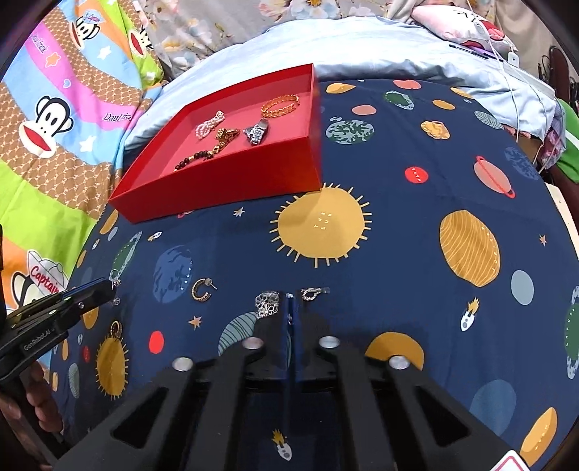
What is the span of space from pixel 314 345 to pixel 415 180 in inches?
5.65

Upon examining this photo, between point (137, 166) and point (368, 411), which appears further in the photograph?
point (137, 166)

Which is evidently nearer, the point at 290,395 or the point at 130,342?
the point at 290,395

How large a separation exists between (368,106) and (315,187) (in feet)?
0.523

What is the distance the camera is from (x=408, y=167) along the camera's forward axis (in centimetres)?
16.0

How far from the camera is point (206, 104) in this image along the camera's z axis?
0.318 metres

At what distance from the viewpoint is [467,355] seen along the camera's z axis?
0.271 ft

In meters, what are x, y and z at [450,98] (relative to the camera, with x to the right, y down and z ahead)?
(0.235, -0.214, 0.214)

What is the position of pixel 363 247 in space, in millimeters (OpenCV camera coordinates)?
(46, 3, 136)

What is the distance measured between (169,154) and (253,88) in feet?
0.559

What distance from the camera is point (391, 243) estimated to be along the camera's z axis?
5.20 inches

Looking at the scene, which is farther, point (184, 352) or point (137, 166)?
point (137, 166)

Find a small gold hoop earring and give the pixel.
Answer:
(201, 289)

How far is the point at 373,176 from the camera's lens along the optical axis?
0.164 meters

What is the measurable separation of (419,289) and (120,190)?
317 mm

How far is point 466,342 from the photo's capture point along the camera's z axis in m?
0.087

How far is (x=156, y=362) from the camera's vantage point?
0.435 feet

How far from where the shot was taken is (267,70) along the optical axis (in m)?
0.334
